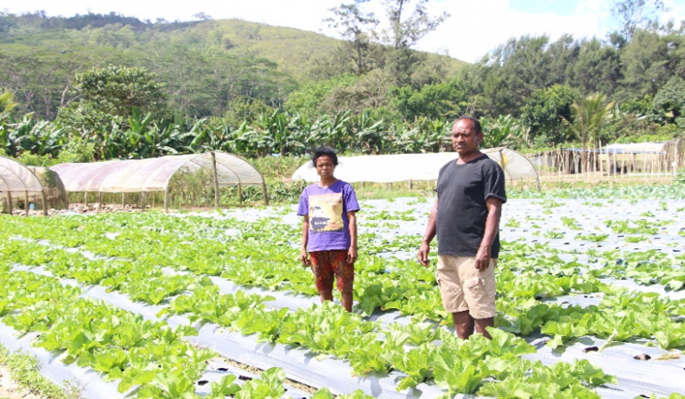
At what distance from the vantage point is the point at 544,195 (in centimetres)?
1819

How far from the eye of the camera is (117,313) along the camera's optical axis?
441 centimetres

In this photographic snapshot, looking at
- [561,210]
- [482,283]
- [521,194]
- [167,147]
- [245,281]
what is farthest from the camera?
[167,147]

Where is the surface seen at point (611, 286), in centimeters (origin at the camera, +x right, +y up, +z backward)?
(219, -71, -464)

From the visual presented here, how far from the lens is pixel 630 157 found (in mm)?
27766

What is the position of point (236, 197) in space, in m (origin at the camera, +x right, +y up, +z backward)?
(-4.41, 0.09, -23.75)

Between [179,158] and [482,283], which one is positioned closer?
[482,283]

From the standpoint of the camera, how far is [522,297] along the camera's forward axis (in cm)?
450

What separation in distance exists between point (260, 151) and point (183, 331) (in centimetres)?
2602

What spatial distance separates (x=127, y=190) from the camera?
19.1 m

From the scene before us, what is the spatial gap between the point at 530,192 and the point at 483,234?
676 inches

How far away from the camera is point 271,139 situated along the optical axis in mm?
28922

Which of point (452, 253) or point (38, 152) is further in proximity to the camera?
point (38, 152)

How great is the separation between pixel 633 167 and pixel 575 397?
27356 millimetres

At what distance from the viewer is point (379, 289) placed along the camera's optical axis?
188 inches

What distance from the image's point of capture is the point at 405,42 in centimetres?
5438

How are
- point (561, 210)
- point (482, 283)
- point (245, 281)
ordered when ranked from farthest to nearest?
point (561, 210) → point (245, 281) → point (482, 283)

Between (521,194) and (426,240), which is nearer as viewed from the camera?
(426,240)

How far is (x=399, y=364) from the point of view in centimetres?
308

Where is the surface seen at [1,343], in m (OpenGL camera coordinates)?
(-2.79, -1.18, -4.66)

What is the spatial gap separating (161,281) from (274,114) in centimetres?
2313

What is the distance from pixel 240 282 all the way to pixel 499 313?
2862 mm

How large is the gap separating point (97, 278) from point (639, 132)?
4266 cm
